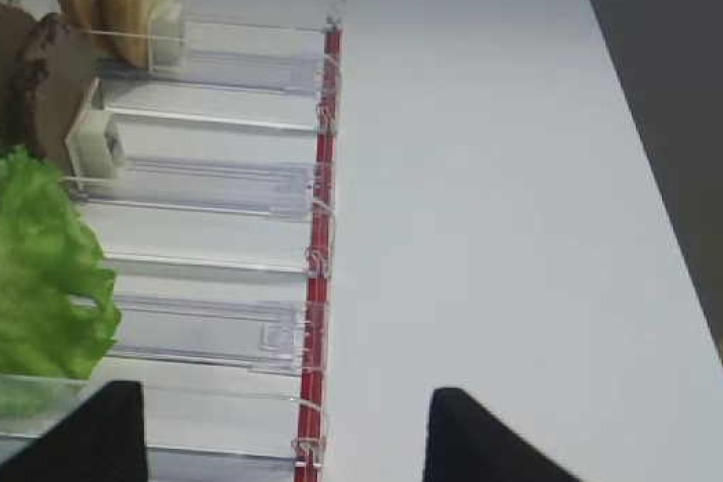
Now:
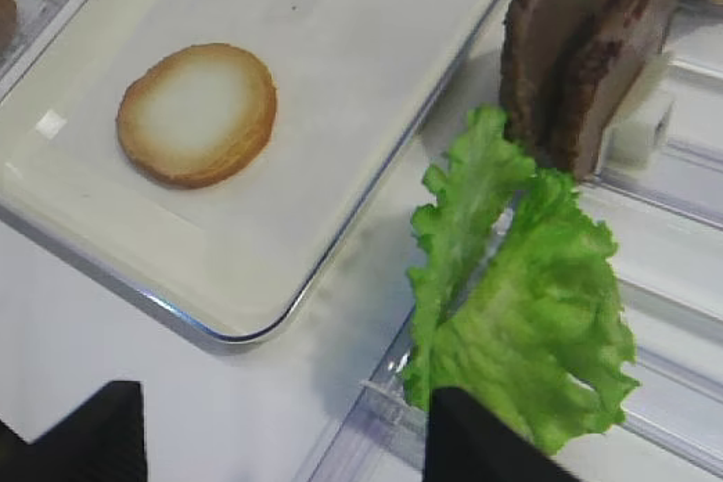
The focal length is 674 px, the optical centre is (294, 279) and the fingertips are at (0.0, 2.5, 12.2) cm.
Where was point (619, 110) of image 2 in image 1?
[73, 127]
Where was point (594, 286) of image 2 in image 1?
[56, 207]
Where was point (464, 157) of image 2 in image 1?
out of view
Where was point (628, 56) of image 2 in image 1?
[59, 78]
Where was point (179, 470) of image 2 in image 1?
out of view
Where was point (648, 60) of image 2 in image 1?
[86, 92]
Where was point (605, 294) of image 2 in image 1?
[64, 210]
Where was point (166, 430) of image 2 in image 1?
out of view
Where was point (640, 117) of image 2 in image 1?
[89, 128]
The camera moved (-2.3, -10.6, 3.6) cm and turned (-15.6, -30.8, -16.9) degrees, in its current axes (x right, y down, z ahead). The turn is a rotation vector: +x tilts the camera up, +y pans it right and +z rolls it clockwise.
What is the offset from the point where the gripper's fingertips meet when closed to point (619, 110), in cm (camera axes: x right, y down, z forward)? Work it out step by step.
In image 1: (73, 127)
Lens distortion: small
Without the rotation = (73, 127) rotated by (15.6, 30.8, 16.9) degrees = (529, -92)
Parallax in y = -92 − 110 = -202 px
Pixels from centre = -92 − 279 = -371 px
Depth = (focal length × move down − pixels from centre × move ahead) ÷ parallax = (674 × (-10.6) − (-371) × 3.6) ÷ (-202) = (-7144.4 − (-1335.6)) ÷ (-202) = -5808.8 ÷ (-202) = 28.8 cm
Right of the camera ≈ 13.7 cm
Down from the camera ≈ -7.1 cm
Offset = (right, down, depth) − fingertips = (13.7, -7.1, 28.8) − (0.0, 2.5, 12.2) = (13.7, -9.6, 16.6) cm
Would the fingertips close on that exact spot? no
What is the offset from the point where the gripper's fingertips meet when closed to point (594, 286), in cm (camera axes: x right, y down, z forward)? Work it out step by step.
In image 1: (56, 207)
Lens distortion: small
Without the rotation = (56, 207) rotated by (15.6, 30.8, 16.9) degrees = (485, -1)
Parallax in y = -1 − 286 = -287 px
Pixels from centre = -1 − 279 = -280 px
Depth = (focal length × move down − pixels from centre × move ahead) ÷ parallax = (674 × (-10.6) − (-280) × 3.6) ÷ (-287) = (-7144.4 − (-1008)) ÷ (-287) = -6136.4 ÷ (-287) = 21.4 cm
Right of the camera = (x − centre x) × depth ÷ focal length = (594 − 294) × 21.4 ÷ 674 = 9.5 cm
Down from the camera = (y − centre y) × depth ÷ focal length = (286 − 279) × 21.4 ÷ 674 = 0.2 cm
Offset = (right, down, depth) − fingertips = (9.5, 0.2, 21.4) − (0.0, 2.5, 12.2) = (9.5, -2.3, 9.2) cm
Would the fingertips close on that exact spot? no
